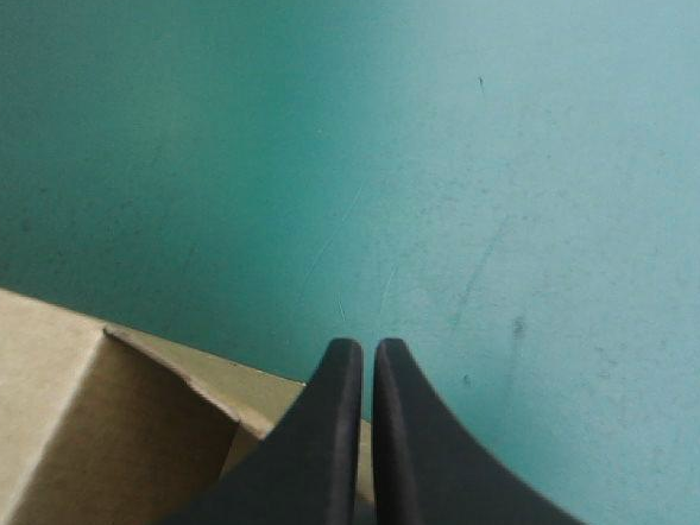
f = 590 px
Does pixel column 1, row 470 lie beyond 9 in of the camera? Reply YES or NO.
NO
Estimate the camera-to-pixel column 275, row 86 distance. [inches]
14.7 in
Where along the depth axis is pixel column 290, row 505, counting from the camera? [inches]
2.6 in
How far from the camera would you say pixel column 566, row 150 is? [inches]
12.7 in
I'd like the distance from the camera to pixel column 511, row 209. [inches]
12.7 in
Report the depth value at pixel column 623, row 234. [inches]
12.1 in
